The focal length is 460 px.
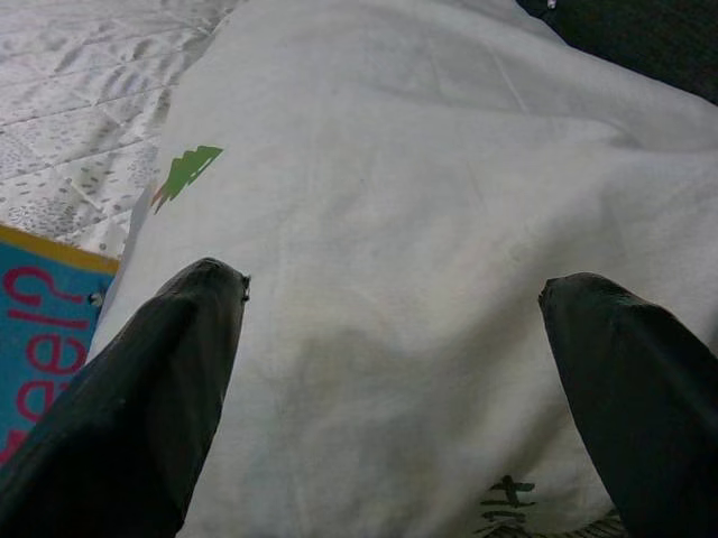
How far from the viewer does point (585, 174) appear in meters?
0.145

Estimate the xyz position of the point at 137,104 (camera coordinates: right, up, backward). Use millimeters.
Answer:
(-269, 198, -559)

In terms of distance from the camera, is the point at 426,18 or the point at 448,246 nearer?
the point at 448,246

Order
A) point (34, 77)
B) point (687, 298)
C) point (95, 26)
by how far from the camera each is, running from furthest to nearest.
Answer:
point (95, 26)
point (34, 77)
point (687, 298)

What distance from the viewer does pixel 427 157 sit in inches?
7.10

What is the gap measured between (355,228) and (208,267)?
0.083 metres

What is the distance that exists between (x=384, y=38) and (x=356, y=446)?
0.217 meters

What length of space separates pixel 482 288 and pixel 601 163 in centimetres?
5.6

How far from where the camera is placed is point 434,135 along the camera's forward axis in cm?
18.8

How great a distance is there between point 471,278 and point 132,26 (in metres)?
0.830

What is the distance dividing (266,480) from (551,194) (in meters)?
0.133

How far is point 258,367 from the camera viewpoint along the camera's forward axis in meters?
0.158

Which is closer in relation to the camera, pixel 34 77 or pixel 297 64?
pixel 297 64

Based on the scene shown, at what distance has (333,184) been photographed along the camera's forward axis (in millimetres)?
186

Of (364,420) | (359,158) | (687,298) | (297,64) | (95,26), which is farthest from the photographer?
(95,26)

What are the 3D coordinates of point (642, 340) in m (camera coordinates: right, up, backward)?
(0.043, -0.011, -0.071)

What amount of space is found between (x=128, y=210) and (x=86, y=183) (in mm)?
61

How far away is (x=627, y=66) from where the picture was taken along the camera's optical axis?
0.981 ft

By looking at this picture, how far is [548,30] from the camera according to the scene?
12.79 inches

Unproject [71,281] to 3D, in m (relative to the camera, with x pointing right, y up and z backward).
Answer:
(-0.155, -0.007, -0.248)

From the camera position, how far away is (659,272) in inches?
5.06

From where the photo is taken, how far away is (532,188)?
15.1cm

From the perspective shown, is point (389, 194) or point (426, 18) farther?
point (426, 18)
